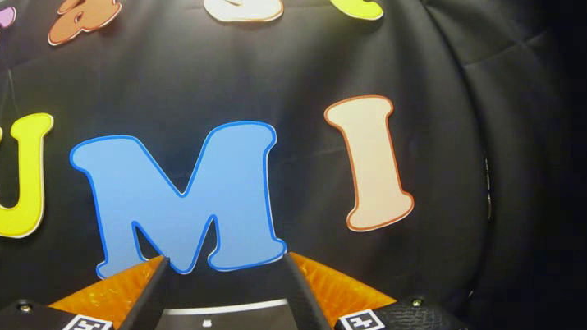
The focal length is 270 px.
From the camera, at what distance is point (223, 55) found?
1.381ft

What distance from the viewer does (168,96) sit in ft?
1.238

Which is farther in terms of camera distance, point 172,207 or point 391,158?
point 391,158

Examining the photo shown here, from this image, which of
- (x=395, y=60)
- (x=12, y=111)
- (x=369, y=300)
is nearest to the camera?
(x=369, y=300)

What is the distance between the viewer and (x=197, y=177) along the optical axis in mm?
375

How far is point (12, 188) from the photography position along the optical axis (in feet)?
0.873

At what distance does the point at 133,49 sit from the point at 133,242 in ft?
1.252

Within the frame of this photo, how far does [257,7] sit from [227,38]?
0.377 ft

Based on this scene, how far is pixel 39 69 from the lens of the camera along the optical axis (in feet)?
0.983

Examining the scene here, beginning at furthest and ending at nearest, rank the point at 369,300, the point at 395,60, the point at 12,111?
1. the point at 395,60
2. the point at 12,111
3. the point at 369,300

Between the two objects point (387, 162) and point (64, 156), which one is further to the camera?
point (387, 162)

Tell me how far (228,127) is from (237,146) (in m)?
0.037

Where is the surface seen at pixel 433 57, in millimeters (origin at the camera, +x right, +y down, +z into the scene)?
(398, -303, 580)

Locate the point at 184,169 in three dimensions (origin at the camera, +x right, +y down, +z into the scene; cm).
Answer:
(-16.2, 0.9, 37.1)

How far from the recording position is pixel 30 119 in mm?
287

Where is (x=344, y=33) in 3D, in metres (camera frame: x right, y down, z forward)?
(0.127, -0.314, 0.502)

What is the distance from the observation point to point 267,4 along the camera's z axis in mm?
460

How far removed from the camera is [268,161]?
42.2 centimetres

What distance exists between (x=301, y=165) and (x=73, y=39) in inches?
21.02

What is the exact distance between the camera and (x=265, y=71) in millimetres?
442

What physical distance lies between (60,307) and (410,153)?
58.0 centimetres

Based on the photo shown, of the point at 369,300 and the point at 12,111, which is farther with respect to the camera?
the point at 12,111

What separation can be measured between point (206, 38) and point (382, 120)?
386 mm
